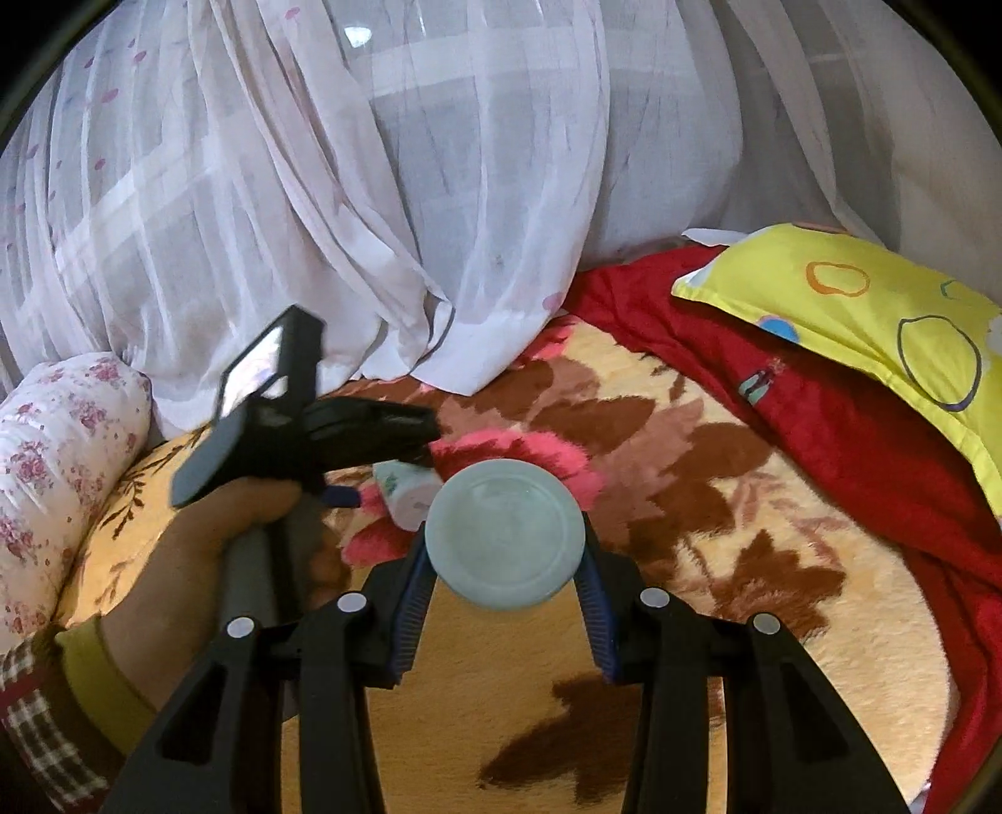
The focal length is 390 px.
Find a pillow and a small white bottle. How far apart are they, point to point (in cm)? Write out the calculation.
Pillow: at (808, 309), depth: about 21.3 cm
Small white bottle: at (408, 487), depth: about 26.0 cm
Gap in the image plane: about 32.5 cm
Depth gap = 26.0 - 21.3 = 4.7 cm
Total distance = sqrt(gap in the image plane^2 + depth gap^2) = sqrt(32.5^2 + 4.7^2) = 32.8 cm
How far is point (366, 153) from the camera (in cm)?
35.0
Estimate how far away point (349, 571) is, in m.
0.260
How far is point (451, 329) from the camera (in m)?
0.493
